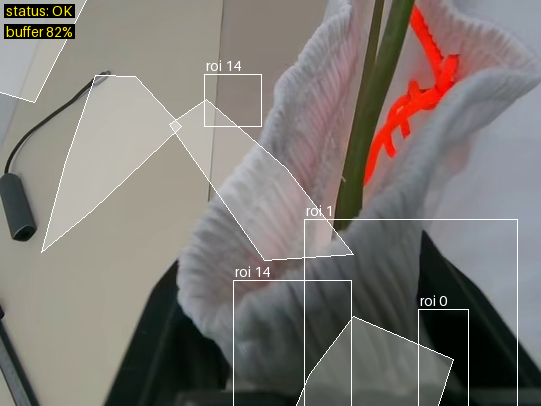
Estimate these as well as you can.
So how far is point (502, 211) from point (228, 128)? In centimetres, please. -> 21.6 centimetres
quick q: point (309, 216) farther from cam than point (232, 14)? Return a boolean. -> False
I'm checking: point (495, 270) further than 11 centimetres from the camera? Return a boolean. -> True
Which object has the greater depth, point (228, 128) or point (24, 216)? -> Point (24, 216)
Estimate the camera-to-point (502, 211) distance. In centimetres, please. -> 17.3 centimetres
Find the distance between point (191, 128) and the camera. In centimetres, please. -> 32.7 centimetres
